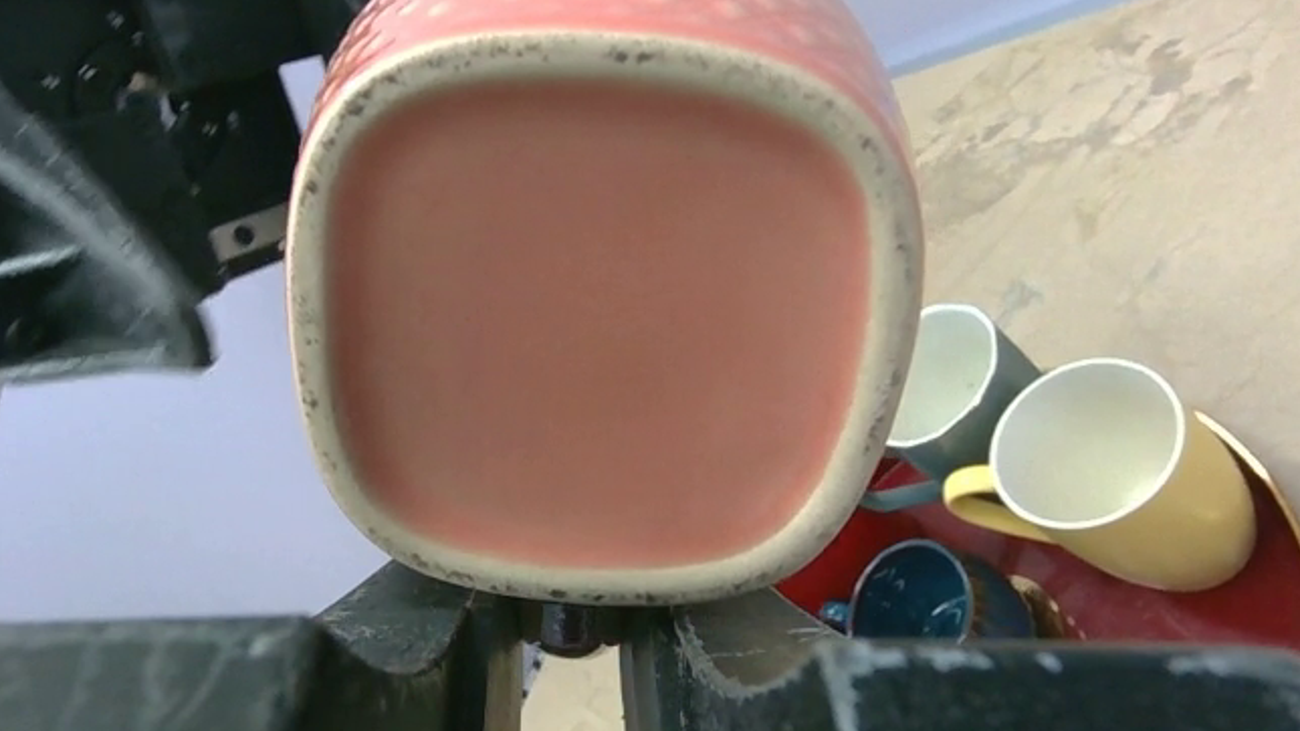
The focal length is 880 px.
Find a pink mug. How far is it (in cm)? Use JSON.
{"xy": [604, 239], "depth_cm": 7.2}
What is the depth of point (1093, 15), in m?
0.642
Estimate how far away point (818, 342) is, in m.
0.075
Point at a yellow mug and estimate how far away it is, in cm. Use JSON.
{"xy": [1109, 477], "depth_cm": 38.9}
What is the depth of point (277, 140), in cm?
24.3
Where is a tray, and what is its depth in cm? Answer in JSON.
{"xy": [1262, 608], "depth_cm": 37.4}
